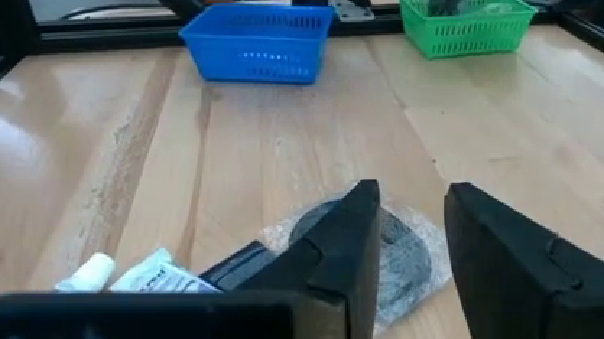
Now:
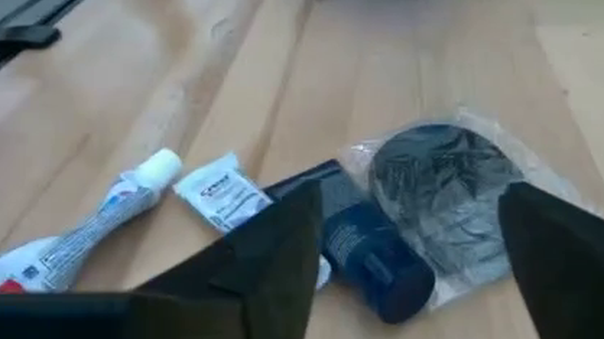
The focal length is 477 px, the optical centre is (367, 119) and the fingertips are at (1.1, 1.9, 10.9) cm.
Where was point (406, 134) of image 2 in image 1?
[315, 211]
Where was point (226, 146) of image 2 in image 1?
[154, 243]
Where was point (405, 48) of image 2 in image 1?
[301, 136]
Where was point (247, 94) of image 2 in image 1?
[164, 193]
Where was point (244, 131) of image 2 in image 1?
[170, 227]
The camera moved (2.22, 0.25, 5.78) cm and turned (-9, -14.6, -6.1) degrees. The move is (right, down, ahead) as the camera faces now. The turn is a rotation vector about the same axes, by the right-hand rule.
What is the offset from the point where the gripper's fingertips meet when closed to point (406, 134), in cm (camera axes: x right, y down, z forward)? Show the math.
In image 1: (315, 211)
Lens distortion: small
With the camera's turn undone = (315, 211) rotated by (9, 14.6, 6.1) degrees = (432, 135)
Shift in x = 432 - 406 = 26 px
Pixels from centre = 432 - 367 = 65 px
Depth = (focal length · move right - pixels from centre · move ahead) / shift = (477 · 2.22 - 65 · 5.78) / 26 = (1058.94 - 375.7) / 26 = 683.24 / 26 = 26.3 cm
Right of the camera = (x - centre x) · depth / focal length = (406 - 367) · 26.3 / 477 = 2.2 cm
Down from the camera = (y - centre y) · depth / focal length = (134 - 119) · 26.3 / 477 = 0.8 cm
From the fingertips = (right, down, depth) - fingertips = (2.2, 0.8, 26.3) - (1.1, 1.9, 10.9) = (1.1, -1.1, 15.4) cm
Between the fingers? no
